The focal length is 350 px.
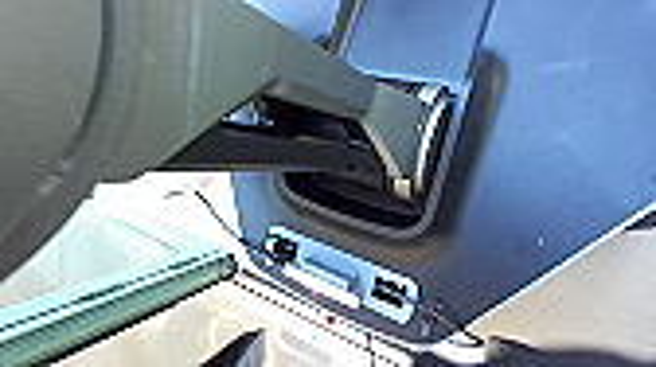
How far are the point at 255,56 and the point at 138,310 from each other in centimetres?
77.9

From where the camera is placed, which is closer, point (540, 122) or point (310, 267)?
point (540, 122)

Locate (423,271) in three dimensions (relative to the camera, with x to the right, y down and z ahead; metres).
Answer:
(0.109, 0.098, 0.398)

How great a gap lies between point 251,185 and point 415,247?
252 mm

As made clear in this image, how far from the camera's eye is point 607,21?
1.101 feet

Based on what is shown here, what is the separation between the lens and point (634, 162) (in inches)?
12.67

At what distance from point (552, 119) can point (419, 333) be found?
0.264 meters

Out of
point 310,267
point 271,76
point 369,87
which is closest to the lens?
point 271,76

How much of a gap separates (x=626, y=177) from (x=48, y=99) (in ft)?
1.374

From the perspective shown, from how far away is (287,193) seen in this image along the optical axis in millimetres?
456

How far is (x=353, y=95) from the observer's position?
230mm

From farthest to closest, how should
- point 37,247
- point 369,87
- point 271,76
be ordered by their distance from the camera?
point 369,87, point 271,76, point 37,247

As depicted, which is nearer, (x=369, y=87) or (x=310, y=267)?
(x=369, y=87)

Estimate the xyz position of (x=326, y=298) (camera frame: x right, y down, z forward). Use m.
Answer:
(-0.001, 0.152, 0.468)

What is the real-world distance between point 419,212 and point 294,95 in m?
0.250

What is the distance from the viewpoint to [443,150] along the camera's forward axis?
356 millimetres

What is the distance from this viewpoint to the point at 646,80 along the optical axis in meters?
0.319

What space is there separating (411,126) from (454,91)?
0.092 metres

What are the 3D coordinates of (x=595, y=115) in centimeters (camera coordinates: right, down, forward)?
(25.6, -6.6, 33.5)

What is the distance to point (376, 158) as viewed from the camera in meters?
0.297

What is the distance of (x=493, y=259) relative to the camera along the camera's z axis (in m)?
0.368

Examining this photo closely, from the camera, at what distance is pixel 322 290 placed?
1.424 ft
